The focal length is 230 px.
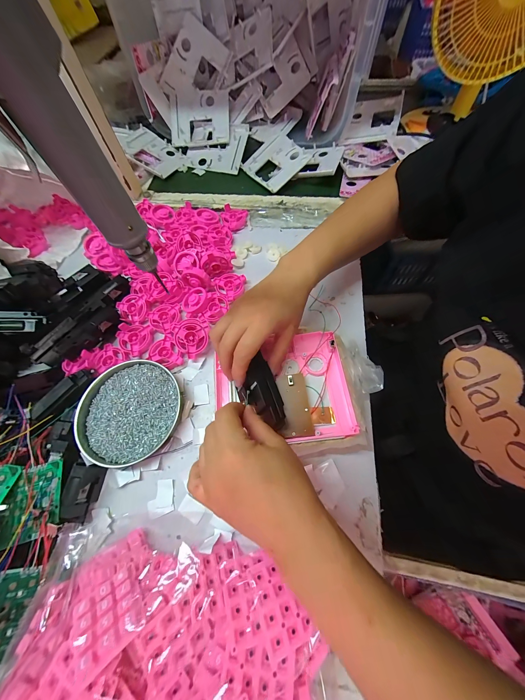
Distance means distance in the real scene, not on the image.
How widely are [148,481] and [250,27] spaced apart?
2.916 ft

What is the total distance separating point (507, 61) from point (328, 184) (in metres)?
0.333

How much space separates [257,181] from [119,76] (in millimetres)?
586

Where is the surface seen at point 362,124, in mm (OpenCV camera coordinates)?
(233, -525, 546)

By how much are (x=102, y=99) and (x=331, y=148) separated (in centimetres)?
63.5

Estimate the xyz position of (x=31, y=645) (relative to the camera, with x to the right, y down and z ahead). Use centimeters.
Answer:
(-19.1, 24.5, 19.4)

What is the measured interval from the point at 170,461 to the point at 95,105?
0.556 meters

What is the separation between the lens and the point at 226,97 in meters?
0.565

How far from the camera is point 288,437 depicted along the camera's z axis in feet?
0.877

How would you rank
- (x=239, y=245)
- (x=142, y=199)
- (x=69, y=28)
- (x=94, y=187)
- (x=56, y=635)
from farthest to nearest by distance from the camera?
(x=69, y=28) > (x=142, y=199) > (x=239, y=245) > (x=56, y=635) > (x=94, y=187)

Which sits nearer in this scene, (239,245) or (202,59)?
(239,245)

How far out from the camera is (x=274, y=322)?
0.804 ft

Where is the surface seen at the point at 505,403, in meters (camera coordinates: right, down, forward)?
(0.168, 0.037, 0.162)

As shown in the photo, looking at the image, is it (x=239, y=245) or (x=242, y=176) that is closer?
(x=239, y=245)

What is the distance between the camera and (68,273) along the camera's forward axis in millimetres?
448

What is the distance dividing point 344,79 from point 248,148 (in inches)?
8.96

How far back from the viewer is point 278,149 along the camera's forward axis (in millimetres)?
529

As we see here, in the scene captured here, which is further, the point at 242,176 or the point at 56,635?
the point at 242,176

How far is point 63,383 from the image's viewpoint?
315mm

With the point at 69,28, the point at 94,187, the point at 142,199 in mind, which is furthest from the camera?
the point at 69,28

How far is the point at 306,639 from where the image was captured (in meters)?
0.193

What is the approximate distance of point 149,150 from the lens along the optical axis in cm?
56.8

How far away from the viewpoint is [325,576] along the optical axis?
15.4 cm
